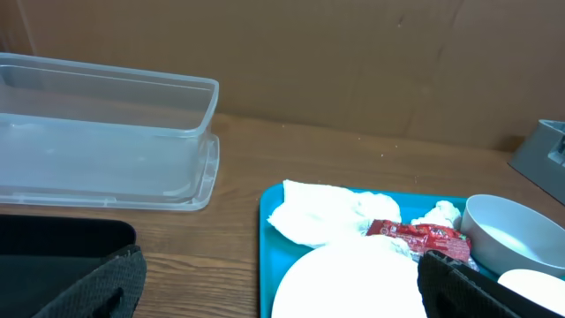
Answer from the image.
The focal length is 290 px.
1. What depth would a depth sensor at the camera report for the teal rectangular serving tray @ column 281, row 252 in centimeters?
30.6
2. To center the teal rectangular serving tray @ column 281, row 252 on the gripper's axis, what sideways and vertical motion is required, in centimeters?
left: 0.2 / down: 15.1
